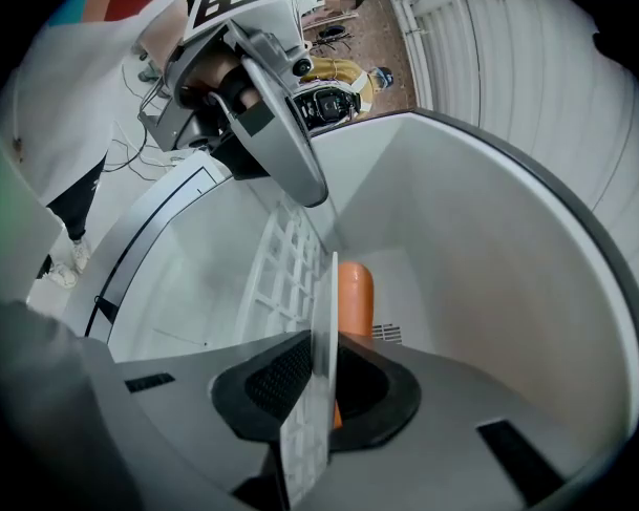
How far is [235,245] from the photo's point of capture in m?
0.25

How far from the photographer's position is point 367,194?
0.606 ft

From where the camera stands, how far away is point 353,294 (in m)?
0.13

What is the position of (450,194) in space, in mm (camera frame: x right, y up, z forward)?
(98, 45, 94)

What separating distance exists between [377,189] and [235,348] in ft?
0.67

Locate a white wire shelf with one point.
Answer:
(285, 265)

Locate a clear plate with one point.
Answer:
(320, 334)

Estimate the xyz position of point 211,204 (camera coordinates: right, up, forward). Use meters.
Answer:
(-0.156, 0.074, 0.197)

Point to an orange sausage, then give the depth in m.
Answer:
(354,294), 0.129 m

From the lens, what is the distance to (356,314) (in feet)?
0.41

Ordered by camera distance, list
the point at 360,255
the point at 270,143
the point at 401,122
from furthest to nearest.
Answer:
the point at 360,255 → the point at 401,122 → the point at 270,143

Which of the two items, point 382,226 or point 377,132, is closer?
point 377,132

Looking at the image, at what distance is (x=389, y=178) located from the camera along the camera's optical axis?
165mm

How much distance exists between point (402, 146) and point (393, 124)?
24 millimetres

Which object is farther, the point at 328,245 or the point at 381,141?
the point at 328,245

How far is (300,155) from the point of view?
3.62 inches

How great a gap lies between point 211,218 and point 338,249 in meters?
0.21

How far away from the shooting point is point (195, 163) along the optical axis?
0.35 meters

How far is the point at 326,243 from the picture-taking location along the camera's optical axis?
24.9cm

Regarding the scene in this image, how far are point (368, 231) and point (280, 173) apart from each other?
16.3 centimetres
